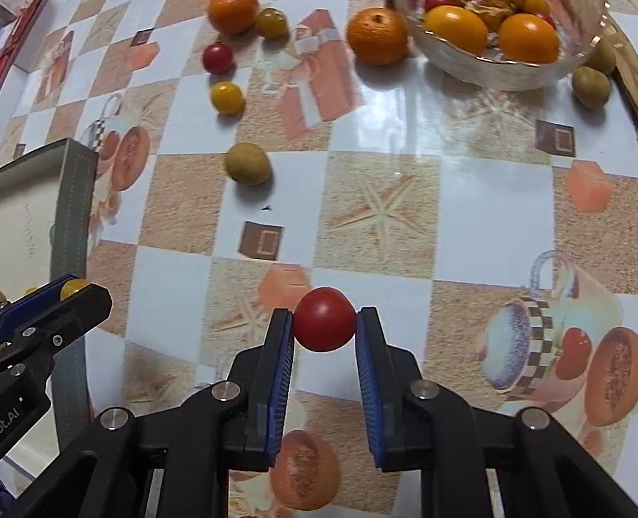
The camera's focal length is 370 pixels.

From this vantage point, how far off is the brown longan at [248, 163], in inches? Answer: Approximately 7.5 inches.
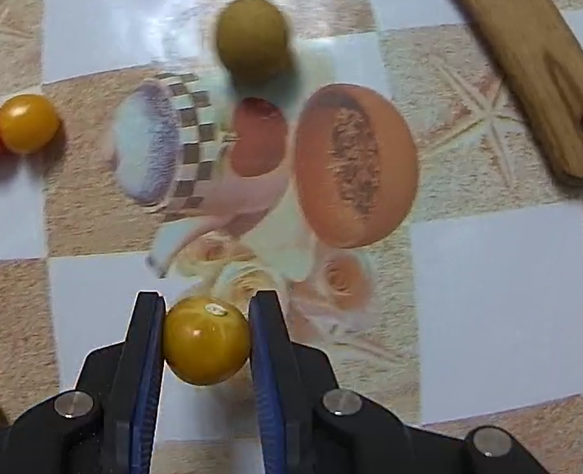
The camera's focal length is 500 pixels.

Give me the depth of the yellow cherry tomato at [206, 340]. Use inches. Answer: Approximately 4.2 inches.
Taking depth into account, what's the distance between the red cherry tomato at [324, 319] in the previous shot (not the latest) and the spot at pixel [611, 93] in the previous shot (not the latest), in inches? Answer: Approximately 8.4 inches.
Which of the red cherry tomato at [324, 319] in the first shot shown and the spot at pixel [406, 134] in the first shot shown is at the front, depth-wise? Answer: The red cherry tomato at [324, 319] in the first shot shown.
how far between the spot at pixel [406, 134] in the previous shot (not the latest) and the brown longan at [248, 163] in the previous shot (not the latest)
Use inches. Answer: Approximately 3.5 inches.
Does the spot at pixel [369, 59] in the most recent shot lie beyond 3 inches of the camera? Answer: Yes.
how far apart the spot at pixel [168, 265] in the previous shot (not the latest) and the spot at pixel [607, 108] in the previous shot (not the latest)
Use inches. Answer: Approximately 11.4 inches.
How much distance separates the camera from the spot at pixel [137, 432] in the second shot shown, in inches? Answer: Approximately 2.8 inches.
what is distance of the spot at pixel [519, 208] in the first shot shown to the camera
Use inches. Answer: Approximately 6.6 inches.
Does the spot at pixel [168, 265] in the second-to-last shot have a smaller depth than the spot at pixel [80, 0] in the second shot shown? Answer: No.
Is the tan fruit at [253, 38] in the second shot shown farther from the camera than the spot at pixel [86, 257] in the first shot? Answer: No.
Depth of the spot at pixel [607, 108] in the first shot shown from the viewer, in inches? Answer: Approximately 6.1 inches.
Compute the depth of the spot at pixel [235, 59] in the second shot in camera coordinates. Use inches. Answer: Approximately 5.8 inches.
